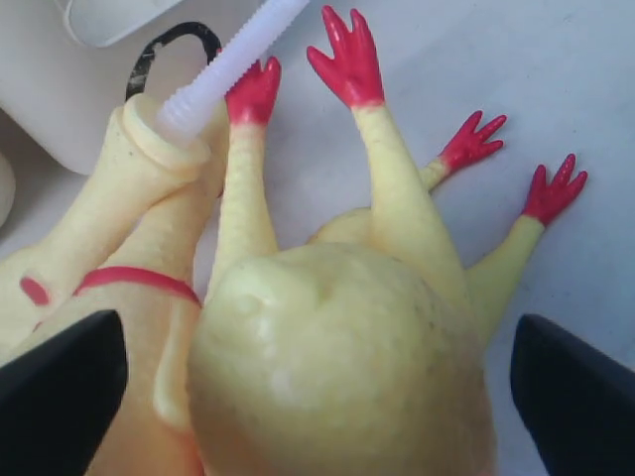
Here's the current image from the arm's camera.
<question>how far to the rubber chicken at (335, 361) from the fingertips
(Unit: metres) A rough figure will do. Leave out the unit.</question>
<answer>0.02</answer>
